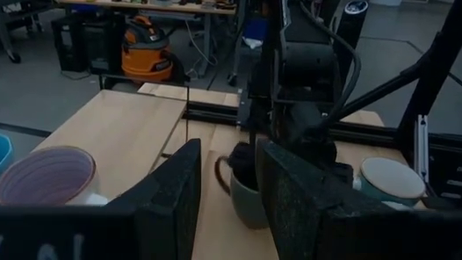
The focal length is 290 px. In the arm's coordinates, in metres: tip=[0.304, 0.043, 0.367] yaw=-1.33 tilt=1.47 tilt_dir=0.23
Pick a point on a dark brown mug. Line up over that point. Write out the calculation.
Dark brown mug: pixel (242, 201)
Spot straight below the gripper: below the image
Gap right in the image ≈ 0.060 m
Gap up in the image ≈ 0.258 m
Image right, in the arm's axes = (cos(yaw), sin(yaw)) = (cos(-1.33), sin(-1.33)) = (0.238, -0.971)
Image up, in the arm's axes = (-sin(yaw), cos(yaw)) = (0.971, 0.238)
Move = gap right × image right + gap up × image up = 0.060 × (0.238, -0.971) + 0.258 × (0.971, 0.238) = (0.265, 0.003) m
New position = tip + move = (0.304, 0.043) + (0.265, 0.003) = (0.569, 0.046) m
Distance to move = √(0.265² + 0.003²) = 0.265 m
Lined up to begin with (within 0.02 m)? 0.265 ≥ 0.02, so no
